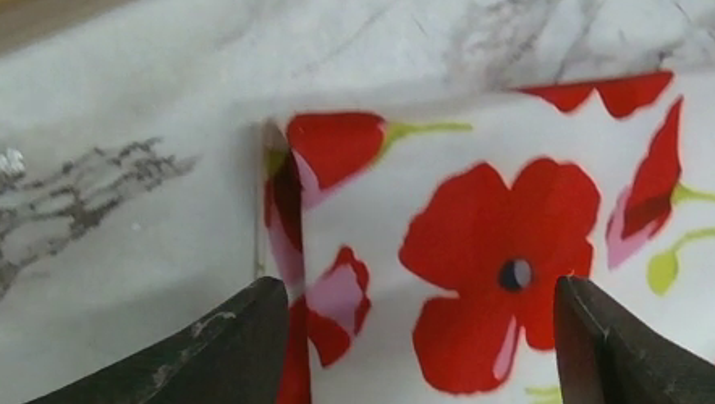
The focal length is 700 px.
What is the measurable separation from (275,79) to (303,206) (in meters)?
0.036

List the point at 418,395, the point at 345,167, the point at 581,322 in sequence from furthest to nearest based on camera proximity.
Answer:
1. the point at 418,395
2. the point at 345,167
3. the point at 581,322

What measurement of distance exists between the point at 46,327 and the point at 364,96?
94 mm

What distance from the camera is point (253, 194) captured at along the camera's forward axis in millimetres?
181

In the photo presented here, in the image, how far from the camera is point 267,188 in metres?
0.180

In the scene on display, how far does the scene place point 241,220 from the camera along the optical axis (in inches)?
7.13

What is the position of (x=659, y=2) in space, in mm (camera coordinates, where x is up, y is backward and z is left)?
(64, -213, -96)

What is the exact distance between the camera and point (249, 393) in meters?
0.121

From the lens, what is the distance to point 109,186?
17.1 centimetres

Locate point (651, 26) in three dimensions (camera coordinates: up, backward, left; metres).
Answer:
(0.056, -0.213, -0.094)

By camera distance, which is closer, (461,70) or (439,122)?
(439,122)

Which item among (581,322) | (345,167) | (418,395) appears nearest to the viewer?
(581,322)

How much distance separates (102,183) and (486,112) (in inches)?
3.62

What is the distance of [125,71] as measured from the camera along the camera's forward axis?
0.556 feet

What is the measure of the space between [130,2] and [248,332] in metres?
0.088

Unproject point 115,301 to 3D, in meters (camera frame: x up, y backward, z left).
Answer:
(-0.023, -0.174, 0.056)

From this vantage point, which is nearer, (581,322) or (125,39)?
(581,322)

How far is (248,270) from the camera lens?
0.183m

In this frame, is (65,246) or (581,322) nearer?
(581,322)

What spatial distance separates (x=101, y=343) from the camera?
174 millimetres

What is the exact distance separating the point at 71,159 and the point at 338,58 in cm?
6.7

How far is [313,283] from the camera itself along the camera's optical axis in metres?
0.175
